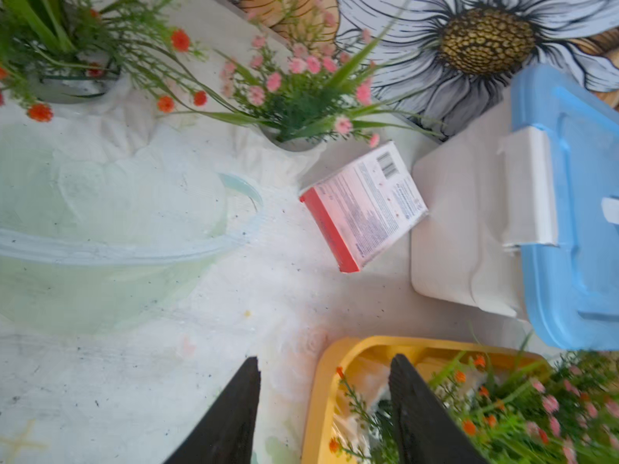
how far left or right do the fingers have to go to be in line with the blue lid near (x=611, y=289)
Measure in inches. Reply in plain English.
The sideways correction needed to align the end effector with the blue lid near (x=611, y=289) is 10.1 in right.
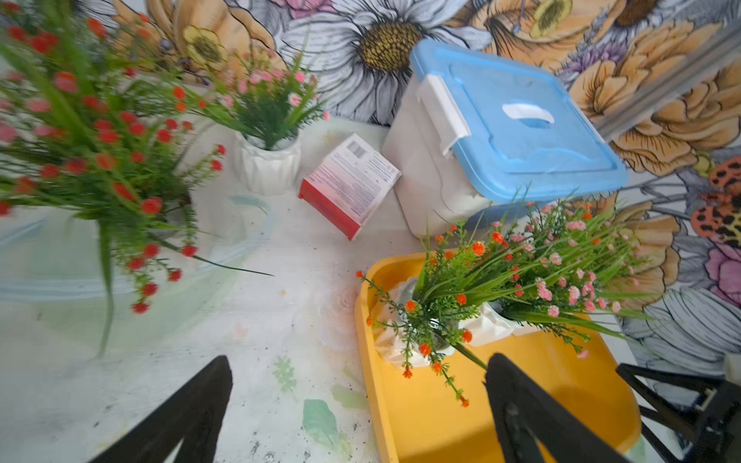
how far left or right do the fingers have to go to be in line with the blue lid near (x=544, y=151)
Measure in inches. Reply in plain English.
The sideways correction needed to align the end effector with the blue lid near (x=544, y=151) is 9.4 in right.
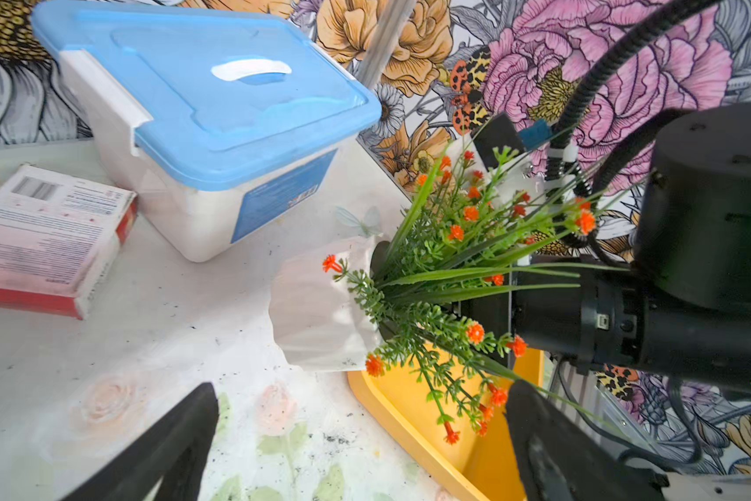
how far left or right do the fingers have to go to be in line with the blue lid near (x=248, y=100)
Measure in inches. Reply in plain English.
The sideways correction needed to align the end effector with the blue lid near (x=248, y=100) is 5.0 in left.
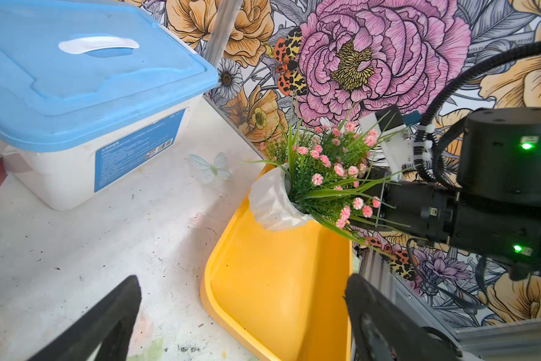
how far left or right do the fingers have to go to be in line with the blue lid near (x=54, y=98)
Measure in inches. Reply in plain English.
The sideways correction needed to align the end effector with the blue lid near (x=54, y=98) is 7.7 in left.
